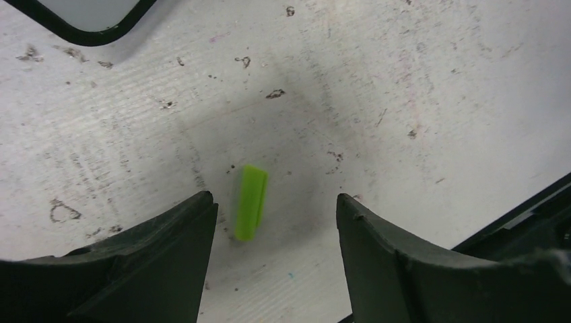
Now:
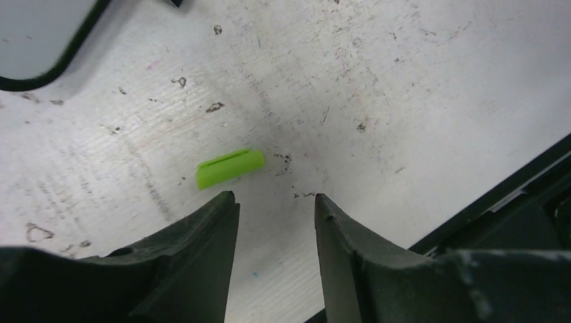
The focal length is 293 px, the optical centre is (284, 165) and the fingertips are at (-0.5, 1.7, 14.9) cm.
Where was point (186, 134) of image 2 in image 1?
[242, 119]
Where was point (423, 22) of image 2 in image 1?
[481, 37]
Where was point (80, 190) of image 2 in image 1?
[118, 168]
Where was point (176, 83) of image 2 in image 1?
[239, 62]
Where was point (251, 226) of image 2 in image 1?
[293, 225]
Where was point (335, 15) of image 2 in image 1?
[405, 16]
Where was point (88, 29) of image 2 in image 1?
out of view
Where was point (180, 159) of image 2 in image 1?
[232, 145]
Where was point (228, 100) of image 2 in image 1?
[290, 88]
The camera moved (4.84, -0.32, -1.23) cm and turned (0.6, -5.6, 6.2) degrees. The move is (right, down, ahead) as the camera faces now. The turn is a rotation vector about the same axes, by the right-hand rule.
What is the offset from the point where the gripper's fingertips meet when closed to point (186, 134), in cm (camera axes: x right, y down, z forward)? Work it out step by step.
In image 1: (242, 119)
Lens distortion: small
Without the rotation = (242, 119) rotated by (-0.6, 5.6, -6.2) degrees = (266, 126)
Shift in x = 266 - 186 = 80 px
Pixels from centre = 266 - 284 = -18 px
Depth = (focal length · move right - pixels from centre · move ahead) / shift = (293 · 4.84 - (-18) · (-1.23)) / 80 = (1418.12 - 22.14) / 80 = 1395.98 / 80 = 17.4 cm
Right of the camera = (x - centre x) · depth / focal length = (186 - 284) · 17.4 / 293 = -5.8 cm
Down from the camera = (y - centre y) · depth / focal length = (134 - 165) · 17.4 / 293 = -1.8 cm
From the fingertips = (right, down, depth) - fingertips = (-5.8, -1.8, 17.4) - (-0.5, 1.7, 14.9) = (-5.3, -3.5, 2.5) cm
Between the fingers? no
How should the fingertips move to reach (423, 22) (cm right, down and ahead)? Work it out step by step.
In image 1: (481, 37)
Lens distortion: small
Without the rotation = (481, 37) rotated by (-0.6, 5.6, -6.2) degrees = (508, 8)
Shift in x = 508 - 423 = 85 px
Pixels from centre = 508 - 284 = 224 px
Depth = (focal length · move right - pixels from centre · move ahead) / shift = (293 · 4.84 - 224 · (-1.23)) / 85 = (1418.12 - (-275.52)) / 85 = 1693.64 / 85 = 19.9 cm
Right of the camera ≈ 9.6 cm
Down from the camera ≈ -9.9 cm
From the fingertips = (right, down, depth) - fingertips = (9.6, -9.9, 19.9) - (-0.5, 1.7, 14.9) = (10.1, -11.6, 5.0) cm
Between the fingers? no
